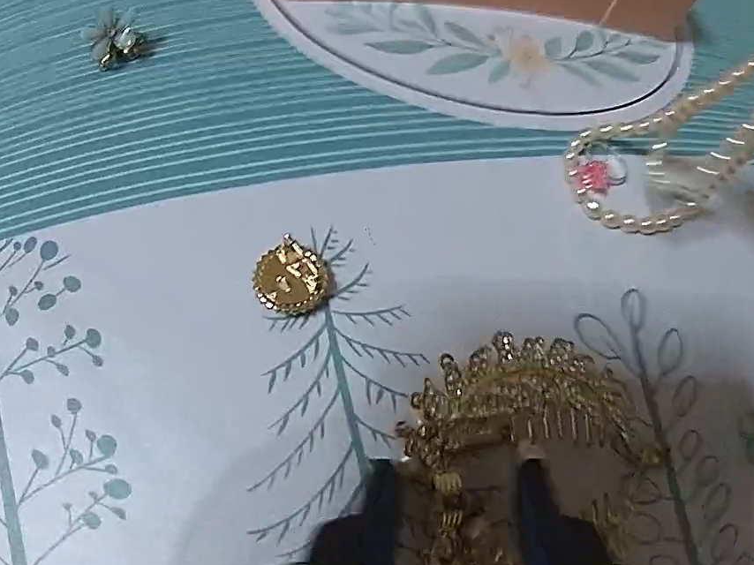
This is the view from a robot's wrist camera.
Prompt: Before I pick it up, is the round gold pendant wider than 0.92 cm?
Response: Yes

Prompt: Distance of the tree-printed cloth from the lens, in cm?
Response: 13.0

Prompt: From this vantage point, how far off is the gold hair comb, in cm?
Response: 14.0

